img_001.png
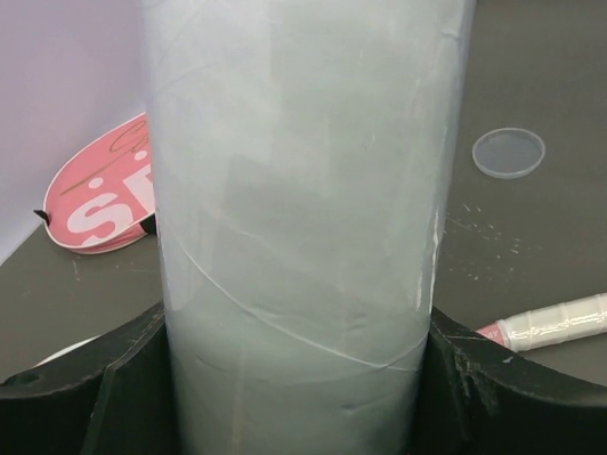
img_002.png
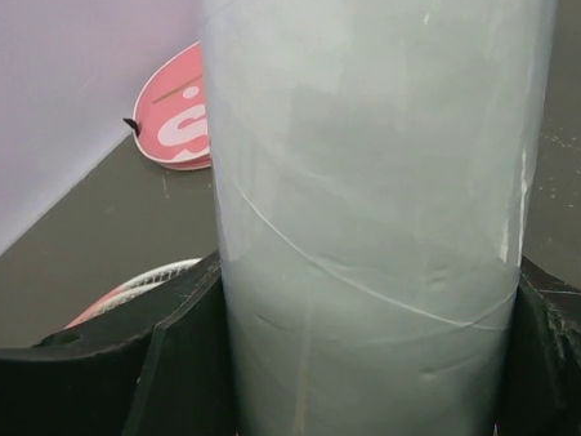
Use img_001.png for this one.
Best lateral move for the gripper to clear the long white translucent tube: left.
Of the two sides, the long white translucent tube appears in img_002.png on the right.
